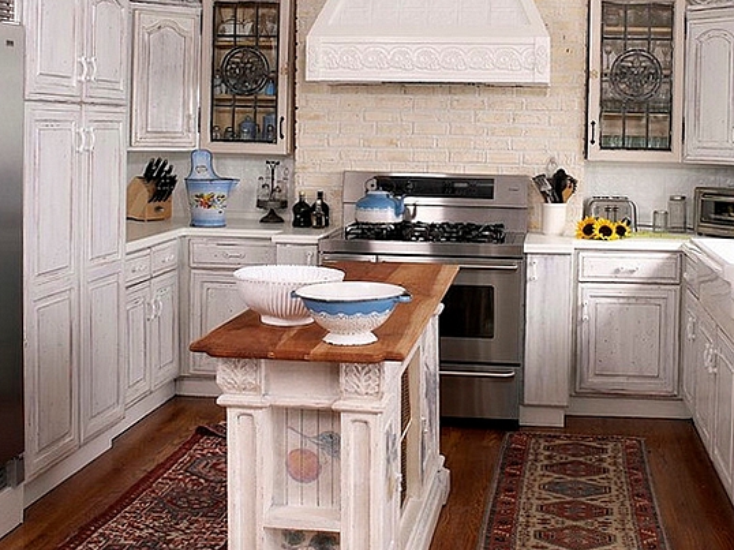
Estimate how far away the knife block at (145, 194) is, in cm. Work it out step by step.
Endpoints: (125, 200), (172, 201)
Real size ≈ 26.8 cm
Apparent size = √((172 − 125)² + (201 − 200)²) = 47 px
Focal length ≈ 1020 px
Distance from the camera = focal length × real size ÷ apparent size = 1020 × 26.8 ÷ 47 = 581.6 cm
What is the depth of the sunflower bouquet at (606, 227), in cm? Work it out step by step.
Endpoints: (576, 227), (631, 230)
Real size ≈ 28.8 cm
Apparent size = √((631 − 576)² + (230 − 227)²) = 55 px
Distance from the camera = focal length × real size ÷ apparent size = 1020 × 28.8 ÷ 55 = 534.1 cm
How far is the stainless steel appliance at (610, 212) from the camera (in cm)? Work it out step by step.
Endpoints: (583, 201), (636, 215)
Real size ≈ 30.9 cm
Apparent size = √((636 − 583)² + (215 − 201)²) = 55 px
Distance from the camera = focal length × real size ÷ apparent size = 1020 × 30.9 ÷ 55 = 573.1 cm
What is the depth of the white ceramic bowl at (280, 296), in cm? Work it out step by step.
Endpoints: (233, 276), (344, 276)
Real size ≈ 30.9 cm
Apparent size = 344 − 233 = 111 px
Distance from the camera = focal length × real size ÷ apparent size = 1020 × 30.9 ÷ 111 = 283.9 cm
